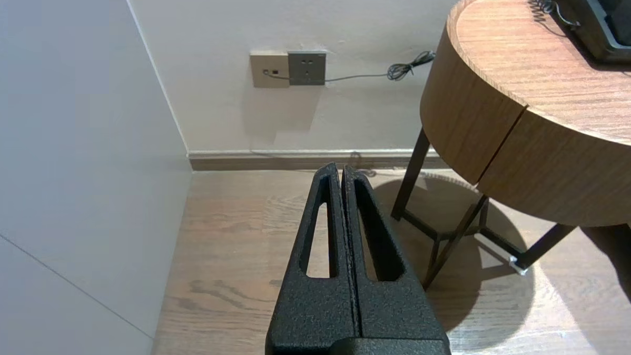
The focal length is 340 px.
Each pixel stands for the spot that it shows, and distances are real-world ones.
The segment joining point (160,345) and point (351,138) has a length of 73.9 centimetres.
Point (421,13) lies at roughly 72.3 centimetres from the camera.
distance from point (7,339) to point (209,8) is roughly 63.3 centimetres
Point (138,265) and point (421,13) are 80.5 centimetres apart.
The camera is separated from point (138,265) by 73.3 centimetres.
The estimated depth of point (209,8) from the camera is 69.7 centimetres.
